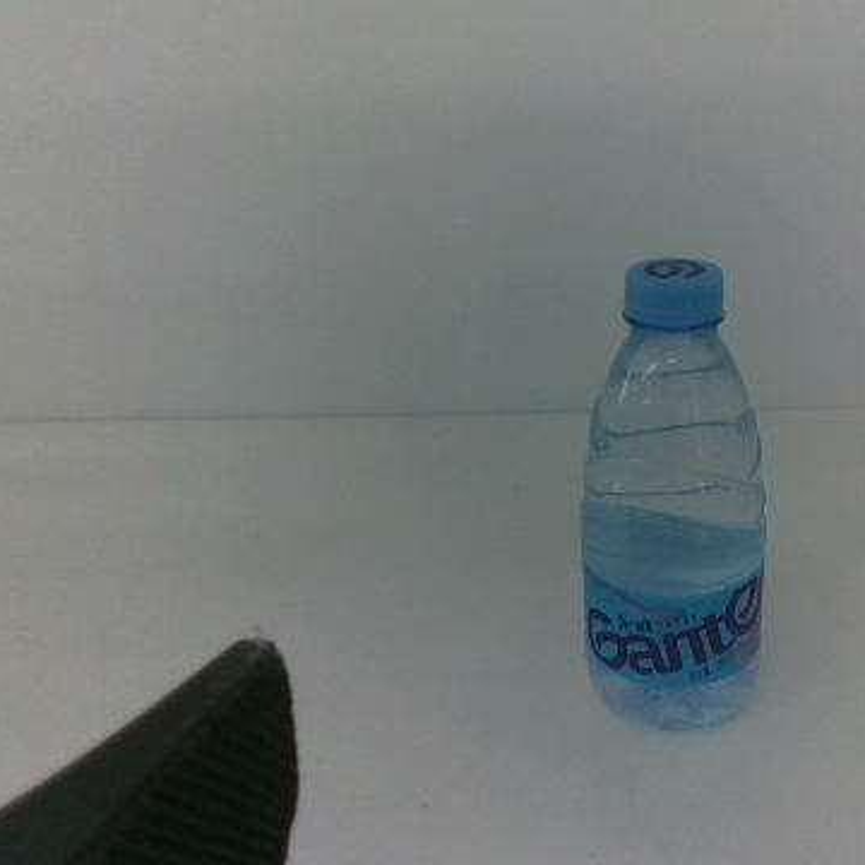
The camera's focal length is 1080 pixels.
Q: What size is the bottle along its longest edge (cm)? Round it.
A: 16
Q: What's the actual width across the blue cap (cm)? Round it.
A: 3
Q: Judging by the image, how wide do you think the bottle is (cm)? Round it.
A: 6
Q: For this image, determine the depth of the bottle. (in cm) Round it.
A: 35
